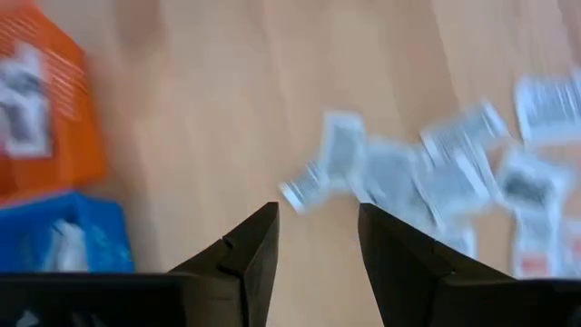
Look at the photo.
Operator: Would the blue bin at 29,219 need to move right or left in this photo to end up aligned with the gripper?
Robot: Right
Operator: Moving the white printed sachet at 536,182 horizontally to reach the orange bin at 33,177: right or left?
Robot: Left
